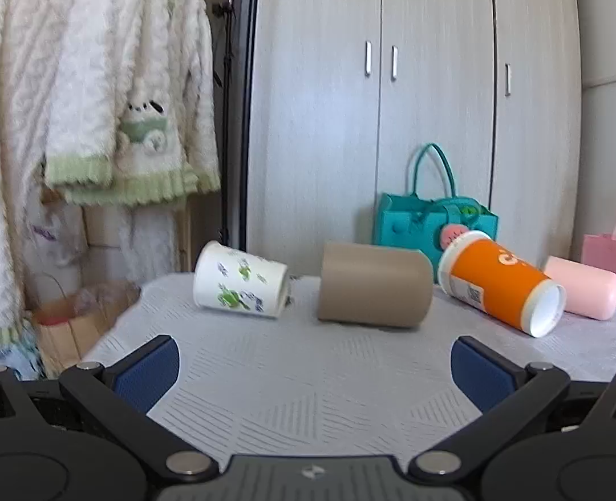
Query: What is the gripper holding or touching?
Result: Nothing
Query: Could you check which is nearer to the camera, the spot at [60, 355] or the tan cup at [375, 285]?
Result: tan cup at [375, 285]
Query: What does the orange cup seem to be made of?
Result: It seems to be made of paper.
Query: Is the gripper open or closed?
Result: The gripper is open.
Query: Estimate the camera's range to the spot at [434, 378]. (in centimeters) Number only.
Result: 30.9
